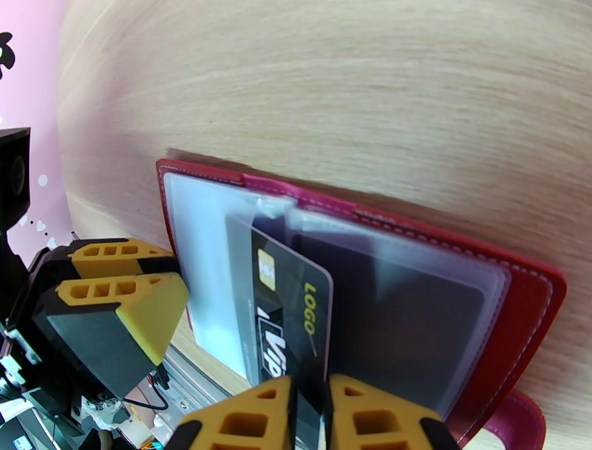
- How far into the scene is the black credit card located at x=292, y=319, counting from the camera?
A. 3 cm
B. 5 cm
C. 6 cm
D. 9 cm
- D
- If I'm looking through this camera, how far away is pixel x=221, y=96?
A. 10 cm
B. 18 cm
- A
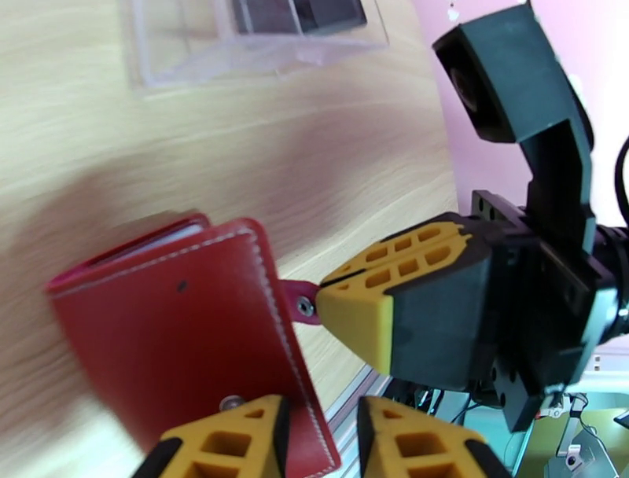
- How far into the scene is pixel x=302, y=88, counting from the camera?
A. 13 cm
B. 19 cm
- B
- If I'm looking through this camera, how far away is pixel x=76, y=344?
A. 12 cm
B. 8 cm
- B
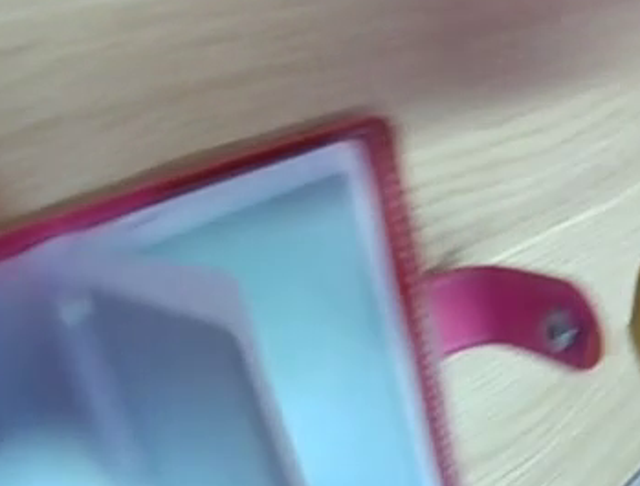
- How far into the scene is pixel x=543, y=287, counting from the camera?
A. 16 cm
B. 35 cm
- A
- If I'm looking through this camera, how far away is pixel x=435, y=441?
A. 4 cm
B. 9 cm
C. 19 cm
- C
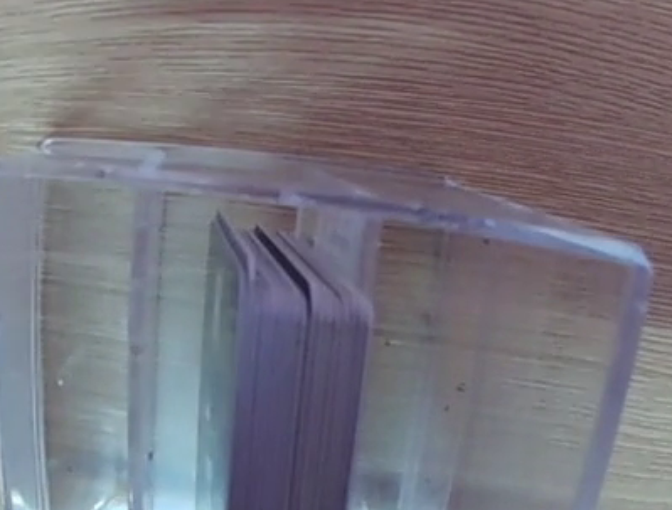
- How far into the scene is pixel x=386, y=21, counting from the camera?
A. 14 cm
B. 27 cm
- A
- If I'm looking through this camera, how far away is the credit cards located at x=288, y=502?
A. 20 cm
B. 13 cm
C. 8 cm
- C
